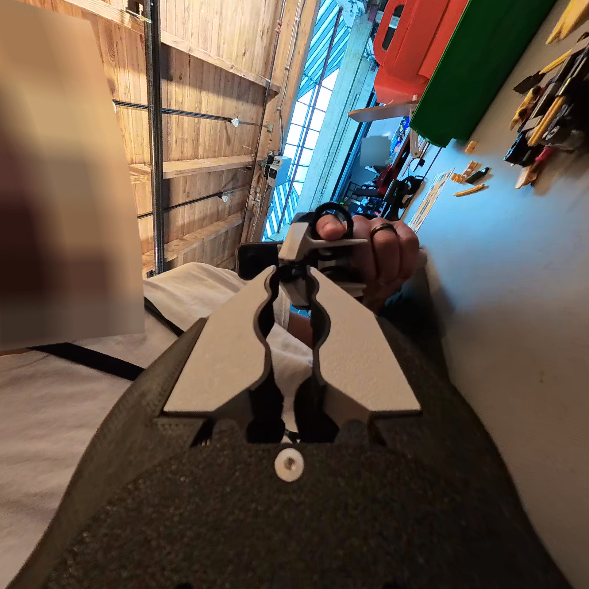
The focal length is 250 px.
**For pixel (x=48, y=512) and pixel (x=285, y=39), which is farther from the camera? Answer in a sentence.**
The more distant is pixel (x=285, y=39).

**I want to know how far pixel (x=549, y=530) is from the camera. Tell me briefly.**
About 8.8cm from the camera.

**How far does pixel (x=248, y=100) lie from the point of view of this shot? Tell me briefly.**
Maybe 425.7cm.

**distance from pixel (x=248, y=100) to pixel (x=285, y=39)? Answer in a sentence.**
They're about 105.6cm apart.

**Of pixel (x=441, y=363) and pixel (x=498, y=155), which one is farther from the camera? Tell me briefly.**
Pixel (x=498, y=155), by depth.

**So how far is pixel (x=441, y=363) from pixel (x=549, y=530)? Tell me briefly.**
Straight line: 10.8cm.

